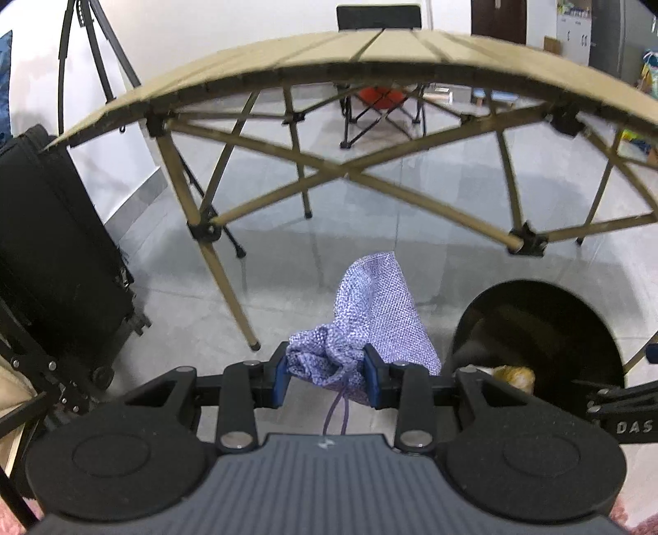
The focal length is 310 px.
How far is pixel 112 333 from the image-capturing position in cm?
55.4

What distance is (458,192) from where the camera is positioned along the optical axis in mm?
864

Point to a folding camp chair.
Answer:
(382, 103)

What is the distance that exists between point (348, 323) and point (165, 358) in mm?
593

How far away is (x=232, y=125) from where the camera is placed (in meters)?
1.530

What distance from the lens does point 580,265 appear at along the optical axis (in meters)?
0.618

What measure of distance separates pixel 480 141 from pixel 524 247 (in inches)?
42.92

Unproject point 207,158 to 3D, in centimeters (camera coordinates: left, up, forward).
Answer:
(55.4, 53.9, 126.1)

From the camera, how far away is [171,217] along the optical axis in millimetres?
963

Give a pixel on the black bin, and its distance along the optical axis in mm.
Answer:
[534,329], 333 mm

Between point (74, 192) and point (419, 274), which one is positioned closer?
point (74, 192)

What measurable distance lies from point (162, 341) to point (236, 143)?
535 mm

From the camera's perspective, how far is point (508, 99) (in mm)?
1377

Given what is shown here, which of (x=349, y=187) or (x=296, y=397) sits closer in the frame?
(x=296, y=397)

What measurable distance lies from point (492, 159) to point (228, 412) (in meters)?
1.234

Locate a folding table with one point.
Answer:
[370, 54]

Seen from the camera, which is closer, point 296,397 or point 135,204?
point 296,397

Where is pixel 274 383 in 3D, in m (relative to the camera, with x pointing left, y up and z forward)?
(0.018, -0.036, 0.098)

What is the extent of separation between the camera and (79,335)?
469mm

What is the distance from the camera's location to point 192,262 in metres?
0.786

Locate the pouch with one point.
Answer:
(370, 312)
